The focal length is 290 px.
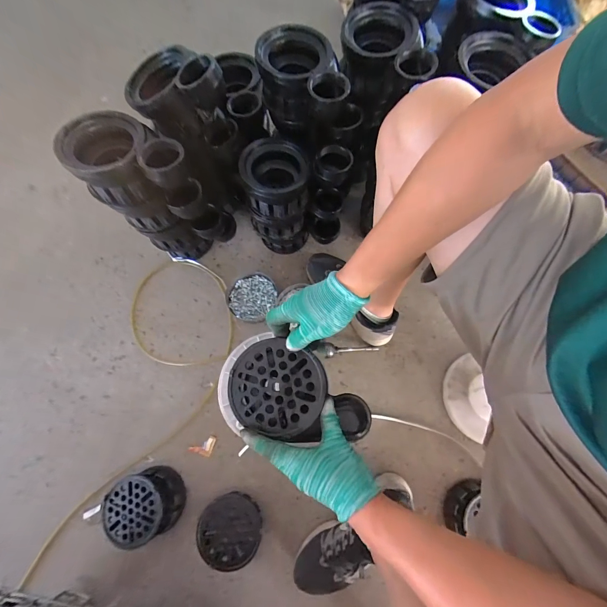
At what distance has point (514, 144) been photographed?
0.275m

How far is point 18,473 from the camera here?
0.678 metres

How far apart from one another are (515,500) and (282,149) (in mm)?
687

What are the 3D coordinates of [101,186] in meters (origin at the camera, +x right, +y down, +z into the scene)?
(-0.355, -0.205, 0.515)

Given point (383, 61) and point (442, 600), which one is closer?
point (442, 600)

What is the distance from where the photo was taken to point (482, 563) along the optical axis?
26.4cm

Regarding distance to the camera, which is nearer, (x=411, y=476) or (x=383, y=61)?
(x=383, y=61)

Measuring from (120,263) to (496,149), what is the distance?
890 mm

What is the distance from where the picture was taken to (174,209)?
55.9 cm

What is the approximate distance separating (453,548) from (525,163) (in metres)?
0.380

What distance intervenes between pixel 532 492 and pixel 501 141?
379 mm

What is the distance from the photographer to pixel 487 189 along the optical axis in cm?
29.8

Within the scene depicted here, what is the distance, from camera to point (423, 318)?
75.1 centimetres

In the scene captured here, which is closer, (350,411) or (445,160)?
(445,160)

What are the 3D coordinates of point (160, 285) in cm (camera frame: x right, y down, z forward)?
(-39.2, -4.9, 80.7)

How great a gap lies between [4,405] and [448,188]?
104.1 cm

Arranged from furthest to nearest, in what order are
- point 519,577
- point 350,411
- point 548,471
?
point 350,411
point 548,471
point 519,577

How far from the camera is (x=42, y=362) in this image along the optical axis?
2.445ft

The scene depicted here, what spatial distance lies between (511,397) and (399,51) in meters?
0.608

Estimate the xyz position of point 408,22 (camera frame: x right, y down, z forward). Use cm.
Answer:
(21.2, -56.6, 58.9)

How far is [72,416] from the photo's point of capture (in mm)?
715

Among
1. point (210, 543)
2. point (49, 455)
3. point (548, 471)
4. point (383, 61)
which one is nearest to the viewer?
point (548, 471)

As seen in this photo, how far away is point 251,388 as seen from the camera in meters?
0.414
